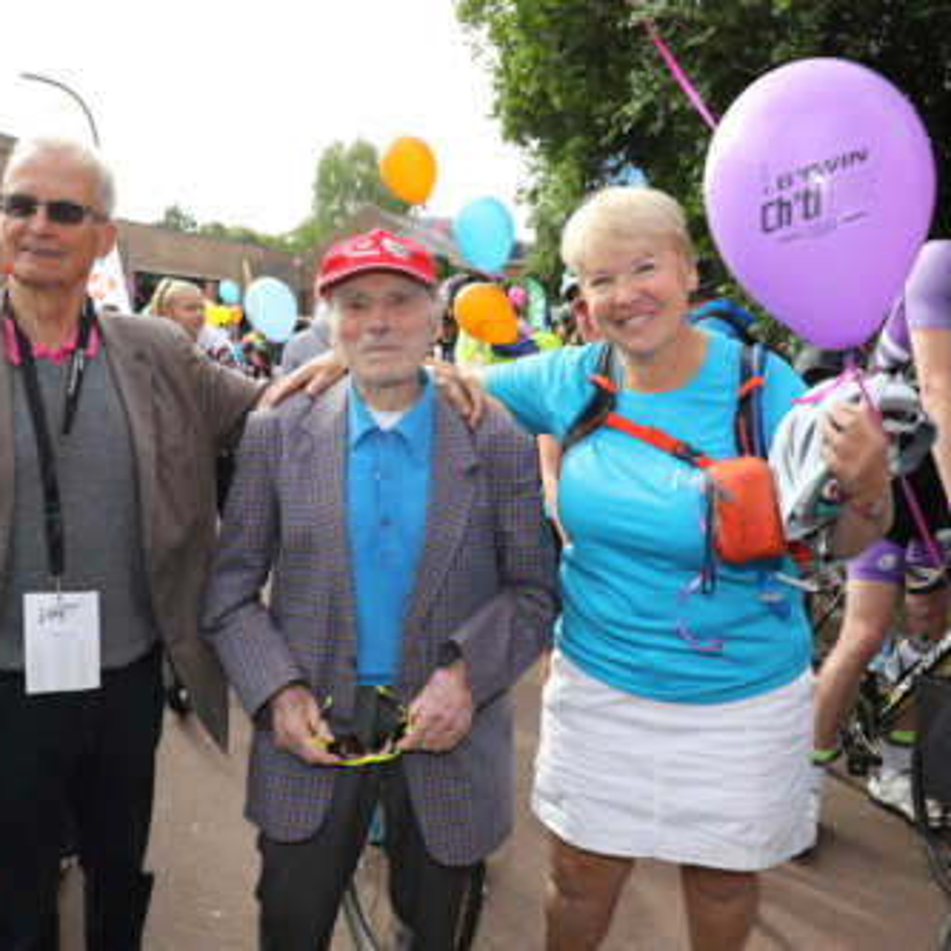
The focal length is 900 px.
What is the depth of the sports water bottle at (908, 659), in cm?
325.6
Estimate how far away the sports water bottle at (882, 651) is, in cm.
366.6
